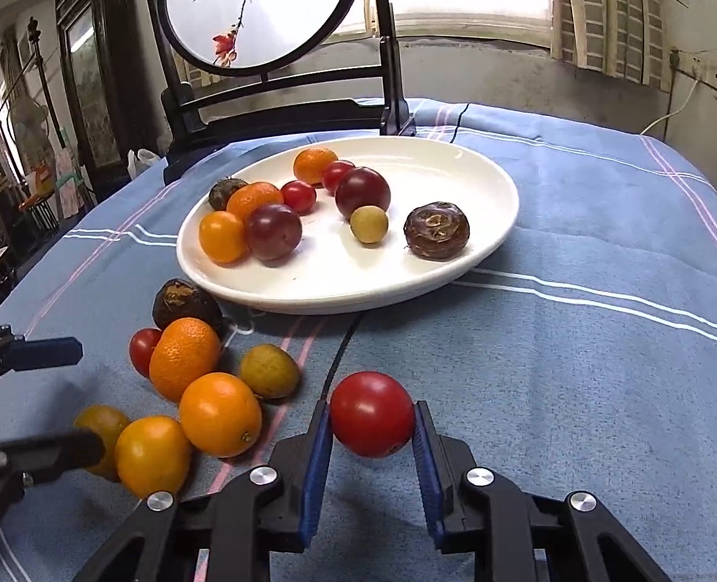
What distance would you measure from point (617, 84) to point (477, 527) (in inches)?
44.64

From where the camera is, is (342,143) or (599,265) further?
(342,143)

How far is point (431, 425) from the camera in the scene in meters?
0.10

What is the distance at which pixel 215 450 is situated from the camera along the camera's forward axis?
0.12m

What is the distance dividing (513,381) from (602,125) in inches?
41.12

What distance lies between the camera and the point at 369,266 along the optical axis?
0.22 metres

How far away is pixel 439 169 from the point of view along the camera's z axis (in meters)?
0.30

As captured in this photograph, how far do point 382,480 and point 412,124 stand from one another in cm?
46.3

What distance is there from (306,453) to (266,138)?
50.4 centimetres

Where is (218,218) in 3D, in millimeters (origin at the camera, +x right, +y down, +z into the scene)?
(-97, -52, 226)

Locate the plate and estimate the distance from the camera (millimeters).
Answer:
[427,283], 161 millimeters

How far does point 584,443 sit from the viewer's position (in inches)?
4.51

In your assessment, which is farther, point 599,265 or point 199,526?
point 599,265

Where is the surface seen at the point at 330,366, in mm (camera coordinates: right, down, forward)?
(-14, 37, 169)

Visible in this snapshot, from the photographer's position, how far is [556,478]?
0.11 m

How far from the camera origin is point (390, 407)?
4.08 inches

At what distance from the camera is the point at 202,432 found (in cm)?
12.2

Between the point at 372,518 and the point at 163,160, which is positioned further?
the point at 163,160
